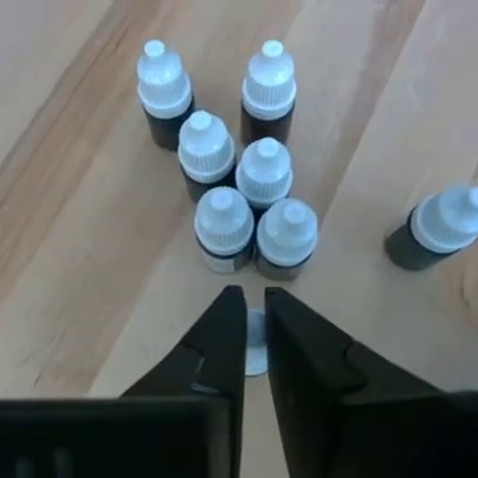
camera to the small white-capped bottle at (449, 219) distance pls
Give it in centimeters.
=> The depth is 11.8 cm.
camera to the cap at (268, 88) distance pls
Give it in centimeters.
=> The depth is 13.3 cm.
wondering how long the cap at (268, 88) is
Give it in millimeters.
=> Best guess, 25 mm.
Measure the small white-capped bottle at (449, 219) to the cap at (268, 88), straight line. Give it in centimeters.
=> 6.5 cm or so.
